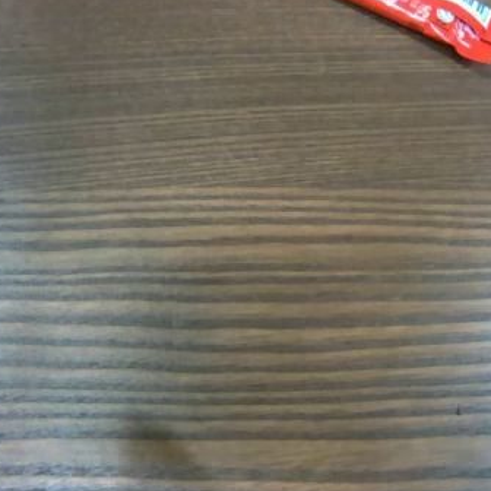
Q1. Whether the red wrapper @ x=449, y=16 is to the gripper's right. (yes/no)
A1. yes

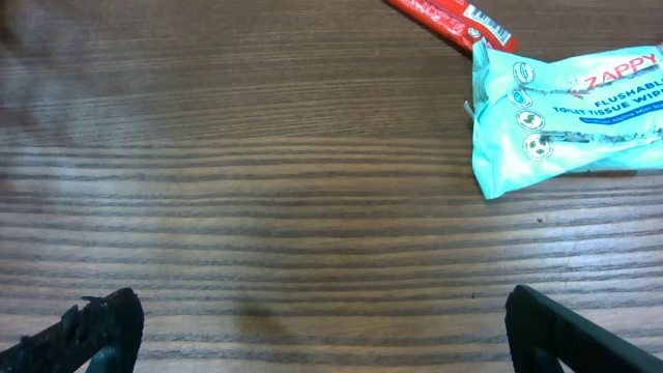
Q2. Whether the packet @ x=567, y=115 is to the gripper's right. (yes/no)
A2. yes

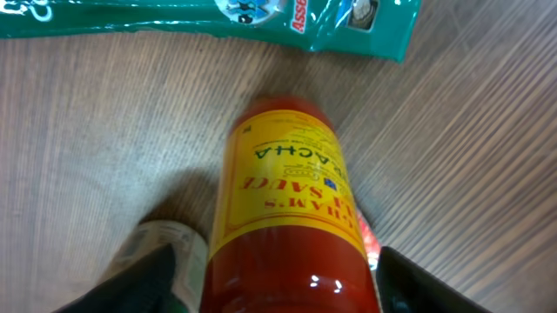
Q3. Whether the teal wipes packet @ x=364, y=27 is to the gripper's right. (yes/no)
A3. yes

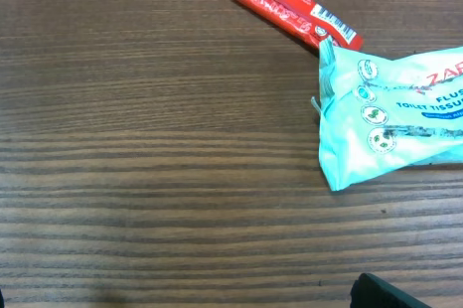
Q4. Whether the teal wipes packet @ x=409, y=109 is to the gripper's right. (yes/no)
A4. yes

